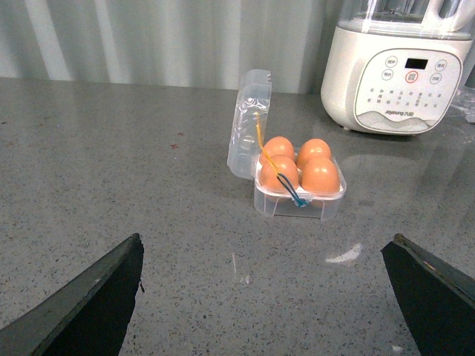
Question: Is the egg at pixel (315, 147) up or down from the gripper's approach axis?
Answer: down

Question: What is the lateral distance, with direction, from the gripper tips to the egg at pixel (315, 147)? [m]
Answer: 0.084 m right

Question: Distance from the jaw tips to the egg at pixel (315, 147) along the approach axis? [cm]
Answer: 24.4 cm

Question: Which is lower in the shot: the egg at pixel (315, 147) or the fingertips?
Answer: the fingertips

